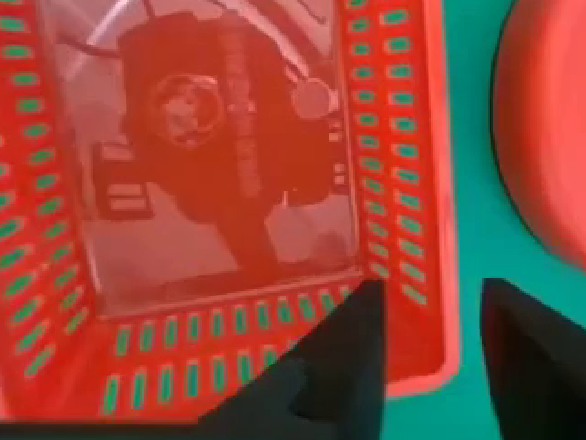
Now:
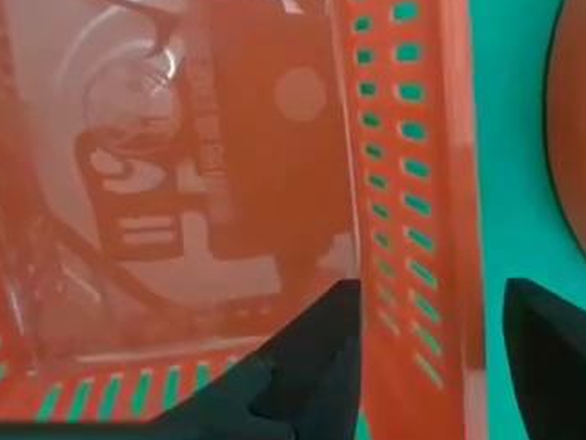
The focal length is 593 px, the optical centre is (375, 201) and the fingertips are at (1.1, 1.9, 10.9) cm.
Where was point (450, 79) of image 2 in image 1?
[432, 82]
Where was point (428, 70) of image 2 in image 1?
[416, 82]
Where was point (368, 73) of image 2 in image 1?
[366, 84]
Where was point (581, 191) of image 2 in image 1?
[517, 168]
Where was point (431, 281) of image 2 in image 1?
[417, 229]
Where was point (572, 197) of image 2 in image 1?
[510, 172]
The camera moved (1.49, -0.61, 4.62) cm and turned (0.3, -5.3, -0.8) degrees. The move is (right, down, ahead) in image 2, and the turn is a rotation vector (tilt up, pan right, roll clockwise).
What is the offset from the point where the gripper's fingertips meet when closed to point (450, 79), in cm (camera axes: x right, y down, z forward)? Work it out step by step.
Match in image 1: (432, 82)
Lens distortion: small
With the camera's turn undone = (432, 82) rotated by (-0.3, 5.3, 0.8) degrees = (490, 85)
Shift in x = 490 - 450 = 40 px
Pixels from centre = 490 - 375 = 115 px
Depth = (focal length * move right - pixels from centre * move ahead) / shift = (593 * 1.49 - 115 * 4.62) / 40 = (883.57 - 531.3) / 40 = 352.27 / 40 = 8.8 cm
Right of the camera = (x - centre x) * depth / focal length = (450 - 375) * 8.8 / 593 = 1.1 cm
Down from the camera = (y - centre y) * depth / focal length = (79 - 201) * 8.8 / 593 = -1.8 cm
From the fingertips = (right, down, depth) - fingertips = (1.1, -1.8, 8.8) - (1.1, 1.9, 10.9) = (0.0, -3.7, -2.1) cm
Between the fingers? no
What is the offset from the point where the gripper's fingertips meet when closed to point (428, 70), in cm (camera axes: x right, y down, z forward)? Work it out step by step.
Match in image 1: (416, 82)
Lens distortion: small
With the camera's turn undone = (416, 82) rotated by (-0.3, 5.3, 0.8) degrees = (473, 85)
Shift in x = 473 - 428 = 45 px
Pixels from centre = 473 - 375 = 98 px
Depth = (focal length * move right - pixels from centre * move ahead) / shift = (593 * 1.49 - 98 * 4.62) / 45 = (883.57 - 452.76) / 45 = 430.81 / 45 = 9.6 cm
Right of the camera = (x - centre x) * depth / focal length = (428 - 375) * 9.6 / 593 = 0.9 cm
Down from the camera = (y - centre y) * depth / focal length = (70 - 201) * 9.6 / 593 = -2.1 cm
From the fingertips = (right, down, depth) - fingertips = (0.9, -2.1, 9.6) - (1.1, 1.9, 10.9) = (-0.2, -4.0, -1.3) cm
Between the fingers? no
